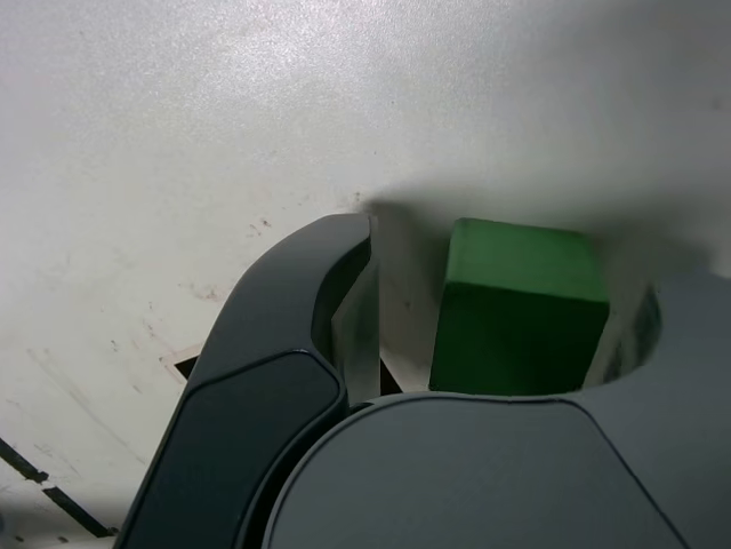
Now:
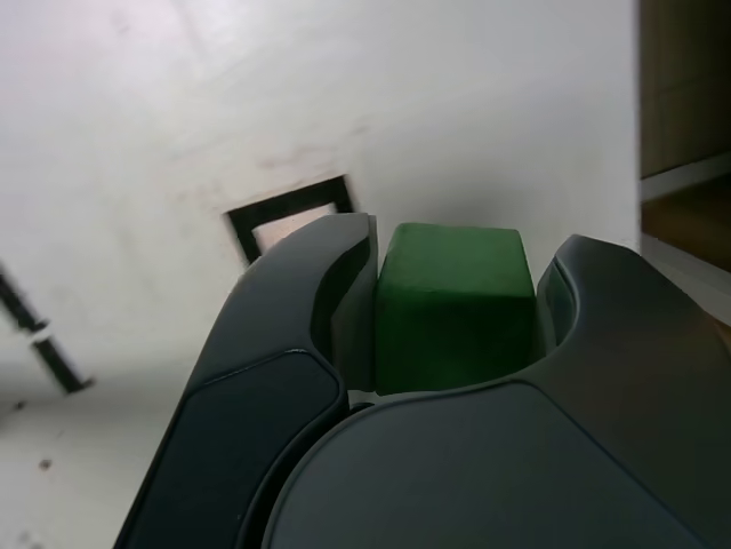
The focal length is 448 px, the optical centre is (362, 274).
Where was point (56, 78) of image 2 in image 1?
out of view
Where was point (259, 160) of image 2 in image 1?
[196, 289]
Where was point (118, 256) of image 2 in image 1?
[78, 414]
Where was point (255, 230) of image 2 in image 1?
hidden
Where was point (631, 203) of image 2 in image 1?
out of view
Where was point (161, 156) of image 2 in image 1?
[63, 295]
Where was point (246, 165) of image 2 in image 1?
[179, 298]
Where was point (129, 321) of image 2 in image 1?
[124, 480]
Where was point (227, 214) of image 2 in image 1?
[182, 367]
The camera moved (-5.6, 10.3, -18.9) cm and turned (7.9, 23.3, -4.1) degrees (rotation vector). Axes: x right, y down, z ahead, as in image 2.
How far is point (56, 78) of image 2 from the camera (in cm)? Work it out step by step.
Same point in image 1: out of view, so can't triangulate
Depth by eye ≈ 28.8 cm
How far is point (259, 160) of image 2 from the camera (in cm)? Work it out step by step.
Same point in image 1: (196, 289)
Lens distortion: small
Without the rotation = (196, 289) rotated by (-7.9, -23.3, 4.1) degrees = (-74, 343)
Shift in x = -74 - 259 = -333 px
Pixels from centre = -74 - 362 = -436 px
Depth = (focal length · move right - pixels from centre · move ahead) / shift = (448 · (-5.6) - (-436) · (-18.9)) / (-333) = (-2508.8 - 8240.4) / (-333) = -10749.2 / (-333) = 32.3 cm
